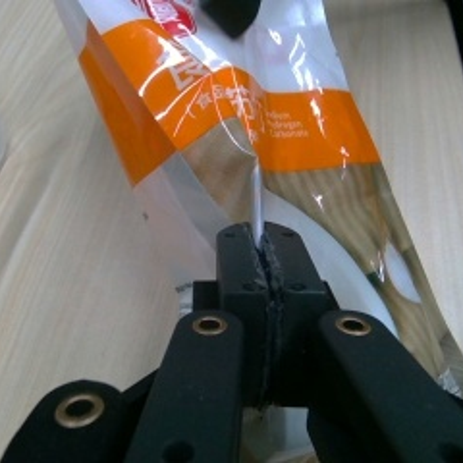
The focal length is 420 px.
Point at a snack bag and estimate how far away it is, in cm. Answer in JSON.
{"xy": [230, 112], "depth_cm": 12.5}
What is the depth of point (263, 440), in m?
0.09
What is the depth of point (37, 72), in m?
0.28
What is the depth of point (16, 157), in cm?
23.5
